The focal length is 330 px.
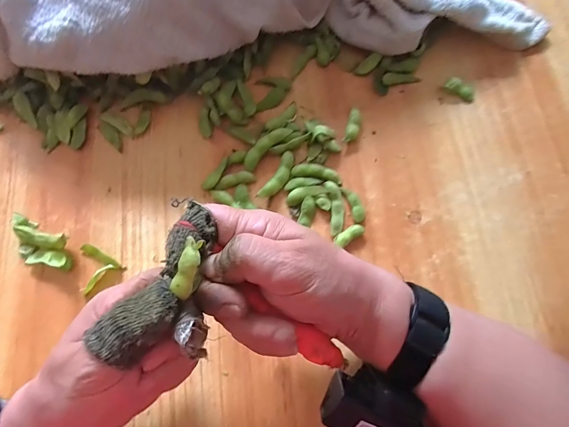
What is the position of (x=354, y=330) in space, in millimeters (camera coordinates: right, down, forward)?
(45, 75, 209)

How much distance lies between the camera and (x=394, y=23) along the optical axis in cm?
30.6

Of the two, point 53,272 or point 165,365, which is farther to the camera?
point 53,272

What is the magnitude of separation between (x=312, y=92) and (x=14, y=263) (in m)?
0.320

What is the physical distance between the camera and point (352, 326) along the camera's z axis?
20.8 cm

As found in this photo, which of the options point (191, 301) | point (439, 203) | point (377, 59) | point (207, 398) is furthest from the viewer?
point (377, 59)

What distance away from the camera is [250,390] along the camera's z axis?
26.3 centimetres

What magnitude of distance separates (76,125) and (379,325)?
0.326 meters

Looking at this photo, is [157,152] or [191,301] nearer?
[191,301]

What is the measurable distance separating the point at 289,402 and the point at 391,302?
12.9cm

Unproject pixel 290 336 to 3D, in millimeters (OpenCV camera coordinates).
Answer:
(3, 69, 182)

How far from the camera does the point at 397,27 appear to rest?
307mm

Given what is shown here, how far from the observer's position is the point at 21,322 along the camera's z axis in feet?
0.911

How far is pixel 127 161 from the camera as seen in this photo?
1.033 feet

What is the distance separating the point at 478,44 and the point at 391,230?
0.236m

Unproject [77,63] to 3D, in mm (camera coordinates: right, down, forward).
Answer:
(-174, -126, 274)

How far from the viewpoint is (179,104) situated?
1.089 ft

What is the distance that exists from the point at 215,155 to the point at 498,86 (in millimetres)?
299

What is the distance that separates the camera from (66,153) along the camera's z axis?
0.318 metres

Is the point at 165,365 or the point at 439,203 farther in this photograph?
the point at 439,203

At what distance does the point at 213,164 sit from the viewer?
314 mm

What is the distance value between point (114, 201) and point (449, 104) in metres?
0.344

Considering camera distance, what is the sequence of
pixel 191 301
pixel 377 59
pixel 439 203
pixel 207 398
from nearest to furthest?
pixel 191 301
pixel 207 398
pixel 439 203
pixel 377 59
